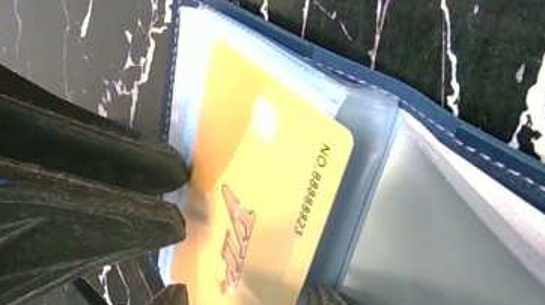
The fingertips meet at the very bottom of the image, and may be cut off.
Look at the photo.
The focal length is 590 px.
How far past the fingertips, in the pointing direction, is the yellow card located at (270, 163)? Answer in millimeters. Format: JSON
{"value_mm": 22}
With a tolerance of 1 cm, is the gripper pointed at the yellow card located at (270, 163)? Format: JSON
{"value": false}
